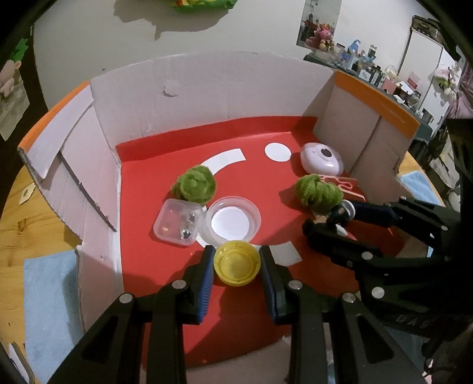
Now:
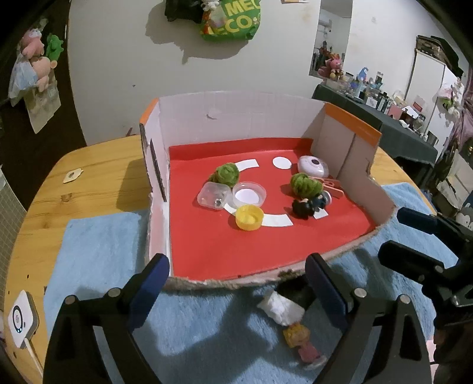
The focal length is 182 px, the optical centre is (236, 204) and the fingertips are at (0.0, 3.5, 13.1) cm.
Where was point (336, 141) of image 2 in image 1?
[350, 124]
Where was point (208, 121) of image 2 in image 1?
[165, 100]
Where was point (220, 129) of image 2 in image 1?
[184, 110]
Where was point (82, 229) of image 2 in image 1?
[37, 272]
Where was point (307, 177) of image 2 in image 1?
[319, 179]
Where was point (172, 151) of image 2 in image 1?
[121, 150]
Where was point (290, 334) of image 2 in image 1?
out of view
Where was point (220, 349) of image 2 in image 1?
out of view
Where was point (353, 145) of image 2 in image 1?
[377, 131]
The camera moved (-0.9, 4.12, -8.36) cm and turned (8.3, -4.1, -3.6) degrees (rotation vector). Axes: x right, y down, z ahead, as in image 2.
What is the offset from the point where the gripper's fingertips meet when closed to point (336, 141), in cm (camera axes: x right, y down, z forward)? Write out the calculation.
In image 1: (350, 124)
Lens distortion: too large to triangulate
Depth by eye: about 26.1 cm
Right of the camera: about 16.8 cm
Down from the camera: about -10.7 cm
Offset = (right, down, depth) - fingertips = (16.8, -10.7, 26.1) - (0.0, 3.5, 13.1) = (16.8, -14.2, 13.0) cm
Is that point where the fingertips would close? no
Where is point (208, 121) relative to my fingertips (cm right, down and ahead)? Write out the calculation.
In image 1: (165, 100)
Lens distortion: too large to triangulate
Depth by eye: about 24.4 cm
Right of the camera: about -4.2 cm
Down from the camera: about -12.3 cm
Offset = (right, down, depth) - fingertips = (-4.2, -12.3, 24.4) - (0.0, 3.5, 13.1) = (-4.2, -15.8, 11.3) cm
Is that point where the fingertips would close? no
